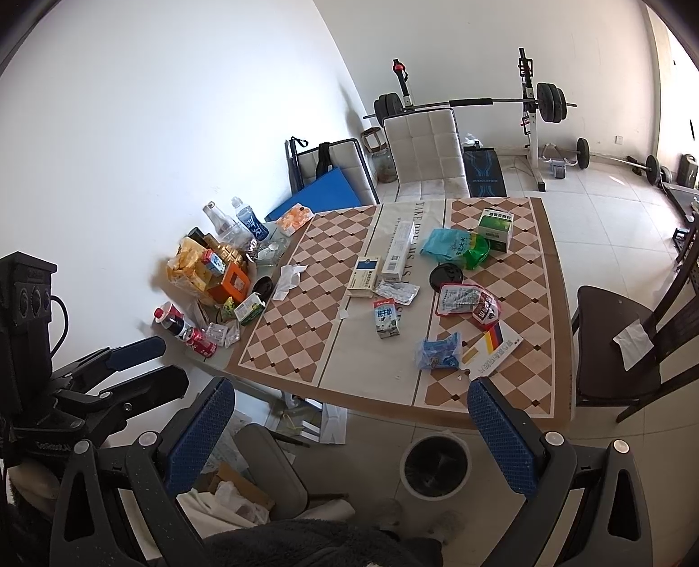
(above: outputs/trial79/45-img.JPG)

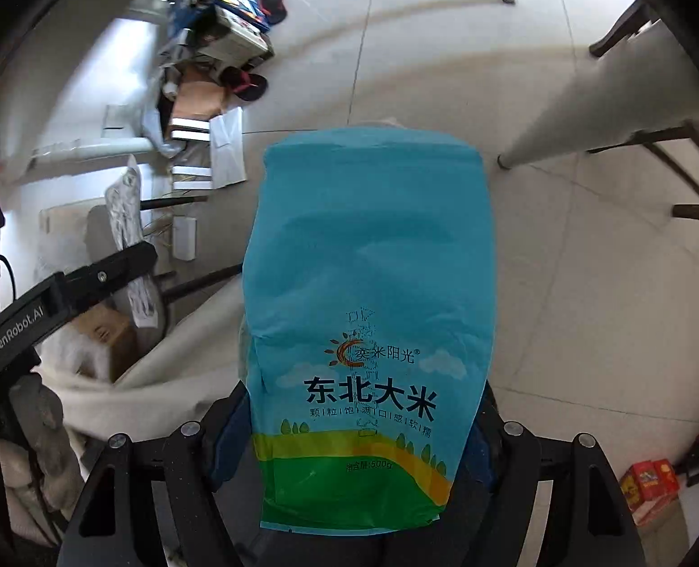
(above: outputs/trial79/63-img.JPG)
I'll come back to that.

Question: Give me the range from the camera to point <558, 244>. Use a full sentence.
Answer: The camera is separated from point <558, 244> by 19.6 inches.

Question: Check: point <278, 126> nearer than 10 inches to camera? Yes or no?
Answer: no

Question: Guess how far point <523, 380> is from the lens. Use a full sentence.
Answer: From the lens, point <523, 380> is about 23.3 inches away.

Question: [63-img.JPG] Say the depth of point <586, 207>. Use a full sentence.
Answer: The estimated depth of point <586, 207> from the camera is 17.7 inches.

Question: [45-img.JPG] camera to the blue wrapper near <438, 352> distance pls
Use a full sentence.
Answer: Relative to the camera, the blue wrapper near <438, 352> sits at a depth of 19.9 inches.

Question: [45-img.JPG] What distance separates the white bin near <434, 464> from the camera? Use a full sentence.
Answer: Looking through the camera, the white bin near <434, 464> is about 34.4 inches away.

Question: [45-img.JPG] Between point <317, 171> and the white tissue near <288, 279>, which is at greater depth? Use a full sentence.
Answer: Of point <317, 171> and the white tissue near <288, 279>, the one with the larger depth is point <317, 171>.

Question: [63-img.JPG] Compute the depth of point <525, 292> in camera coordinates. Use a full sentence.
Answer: Seen from the camera, point <525, 292> lies at a depth of 21.6 inches.

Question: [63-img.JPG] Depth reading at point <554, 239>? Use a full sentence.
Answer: Measured from the camera, point <554, 239> is 19.6 inches away.

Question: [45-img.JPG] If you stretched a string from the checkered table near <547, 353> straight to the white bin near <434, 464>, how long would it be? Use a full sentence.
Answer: The vector from the checkered table near <547, 353> to the white bin near <434, 464> has a length of 28.5 inches.

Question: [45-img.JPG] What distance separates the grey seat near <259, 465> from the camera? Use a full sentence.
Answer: The z-distance from the camera to the grey seat near <259, 465> is 28.6 inches.

